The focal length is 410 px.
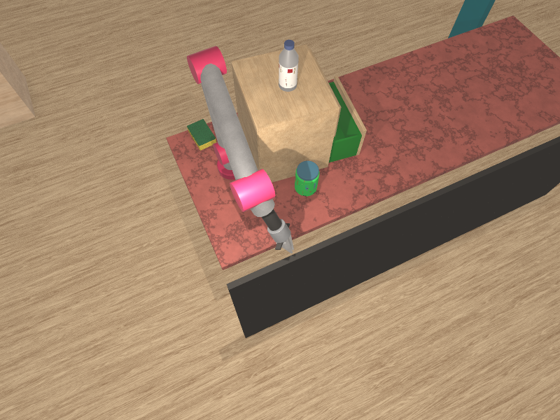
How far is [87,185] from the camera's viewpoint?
2.277 metres

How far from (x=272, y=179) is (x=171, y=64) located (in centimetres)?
160.9

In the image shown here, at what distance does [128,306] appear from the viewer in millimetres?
1964

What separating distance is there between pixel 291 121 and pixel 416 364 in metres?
1.276

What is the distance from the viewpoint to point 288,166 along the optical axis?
4.923ft

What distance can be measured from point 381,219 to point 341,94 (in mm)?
548

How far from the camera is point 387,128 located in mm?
1689

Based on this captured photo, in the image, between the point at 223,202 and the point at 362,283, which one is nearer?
the point at 223,202

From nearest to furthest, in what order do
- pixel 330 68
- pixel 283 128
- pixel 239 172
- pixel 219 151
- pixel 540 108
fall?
pixel 239 172, pixel 283 128, pixel 219 151, pixel 540 108, pixel 330 68

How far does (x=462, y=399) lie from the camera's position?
1789 millimetres

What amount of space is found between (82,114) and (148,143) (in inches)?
19.33

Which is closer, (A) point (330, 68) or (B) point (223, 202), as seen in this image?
(B) point (223, 202)

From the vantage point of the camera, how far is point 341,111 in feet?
5.308

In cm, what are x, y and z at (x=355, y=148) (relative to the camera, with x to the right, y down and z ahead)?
(29.2, -23.8, 156.8)

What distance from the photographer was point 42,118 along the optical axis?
2496mm

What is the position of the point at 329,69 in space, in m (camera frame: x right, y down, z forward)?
(0.328, -0.933, 2.712)

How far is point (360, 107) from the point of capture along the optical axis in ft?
5.710

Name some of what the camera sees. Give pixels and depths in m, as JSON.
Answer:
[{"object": "bottle", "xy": [288, 67], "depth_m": 1.242}, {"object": "jar", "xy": [306, 178], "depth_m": 1.428}, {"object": "sponge", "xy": [201, 134], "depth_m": 1.621}]
